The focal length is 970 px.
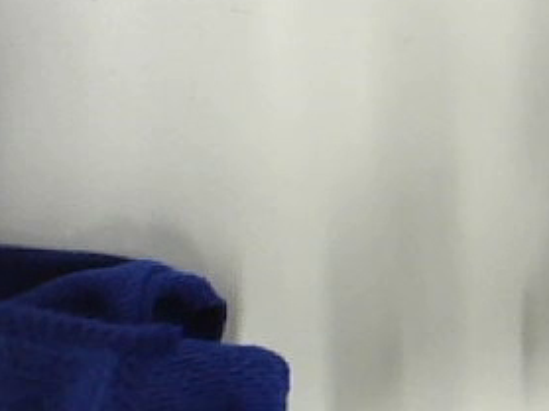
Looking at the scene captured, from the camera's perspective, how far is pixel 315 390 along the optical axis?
0.823 feet

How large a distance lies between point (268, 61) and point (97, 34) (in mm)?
44

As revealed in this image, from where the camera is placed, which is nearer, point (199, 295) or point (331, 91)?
point (199, 295)

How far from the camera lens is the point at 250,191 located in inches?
9.48

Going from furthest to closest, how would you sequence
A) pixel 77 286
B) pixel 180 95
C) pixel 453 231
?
1. pixel 453 231
2. pixel 180 95
3. pixel 77 286

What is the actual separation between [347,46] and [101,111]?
0.233 ft

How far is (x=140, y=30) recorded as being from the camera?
0.737 ft

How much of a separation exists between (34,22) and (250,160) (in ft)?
0.191

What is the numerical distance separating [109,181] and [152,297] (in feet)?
0.106

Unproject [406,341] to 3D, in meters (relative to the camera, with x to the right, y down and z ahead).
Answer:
(0.037, 0.038, 0.269)

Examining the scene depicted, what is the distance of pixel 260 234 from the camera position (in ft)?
0.794

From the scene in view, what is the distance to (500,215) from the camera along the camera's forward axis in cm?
29.1

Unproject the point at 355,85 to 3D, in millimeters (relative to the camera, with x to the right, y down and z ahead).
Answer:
(21, -32, 259)

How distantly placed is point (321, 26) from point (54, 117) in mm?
75

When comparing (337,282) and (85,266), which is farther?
(337,282)

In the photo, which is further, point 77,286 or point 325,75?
point 325,75

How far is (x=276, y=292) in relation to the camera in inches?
9.63

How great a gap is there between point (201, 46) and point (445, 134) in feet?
0.265

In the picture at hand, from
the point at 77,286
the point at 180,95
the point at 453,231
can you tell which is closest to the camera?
the point at 77,286

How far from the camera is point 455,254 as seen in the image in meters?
0.279

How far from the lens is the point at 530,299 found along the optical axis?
0.978 feet

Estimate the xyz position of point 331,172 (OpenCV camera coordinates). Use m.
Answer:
(0.015, -0.009, 0.254)

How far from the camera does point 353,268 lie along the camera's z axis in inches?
10.18
